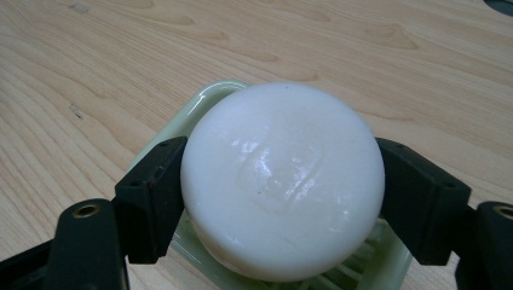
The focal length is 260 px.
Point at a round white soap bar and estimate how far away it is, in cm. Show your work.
Location: (283, 172)
Endpoints: (182, 182), (384, 182)
Apparent span = 384 − 182 = 202 px
Real span ≈ 6.1 cm
Depth = focal length × real span / apparent span = 260 × 6.1 / 202 = 7.9 cm
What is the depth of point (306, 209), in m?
0.072
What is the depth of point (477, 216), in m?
0.063
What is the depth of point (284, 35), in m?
0.205
